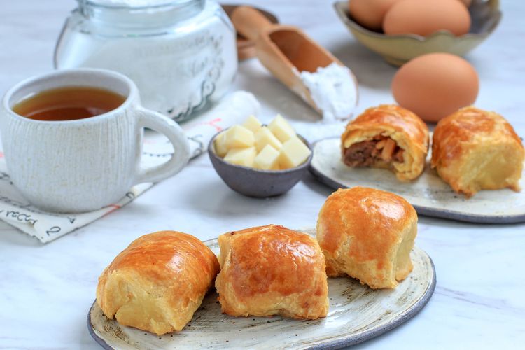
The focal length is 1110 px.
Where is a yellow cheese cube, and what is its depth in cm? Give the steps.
Pixel: (241, 156)
Edge pixels: (224, 157), (256, 155)
Apparent size = √((256 - 224)² + (157 - 155)²) = 32 px
Real size ≈ 2.0 cm
Distance from the camera = focal length × real size / apparent size = 1110 × 2.0 / 32 = 69.4 cm
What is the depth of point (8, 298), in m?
0.615
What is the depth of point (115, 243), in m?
0.664
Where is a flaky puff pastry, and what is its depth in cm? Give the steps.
Pixel: (157, 281)
Edge pixels: (102, 309), (213, 253)
Apparent size = √((213 - 102)² + (309 - 253)²) = 124 px
Real size ≈ 6.4 cm
Distance from the camera = focal length × real size / apparent size = 1110 × 6.4 / 124 = 57.3 cm
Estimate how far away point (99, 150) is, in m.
0.654
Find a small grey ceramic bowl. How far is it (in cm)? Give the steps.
Pixel: (257, 176)
Edge pixels: (215, 169), (300, 179)
Apparent size = √((300 - 215)² + (179 - 169)²) = 86 px
Real size ≈ 5.4 cm
Distance from the camera = focal length × real size / apparent size = 1110 × 5.4 / 86 = 69.7 cm
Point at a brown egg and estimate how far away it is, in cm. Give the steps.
Pixel: (435, 85)
Edge pixels: (392, 89), (479, 81)
Apparent size = √((479 - 392)² + (89 - 81)²) = 87 px
Real size ≈ 6.2 cm
Distance from the camera = focal length × real size / apparent size = 1110 × 6.2 / 87 = 79.1 cm
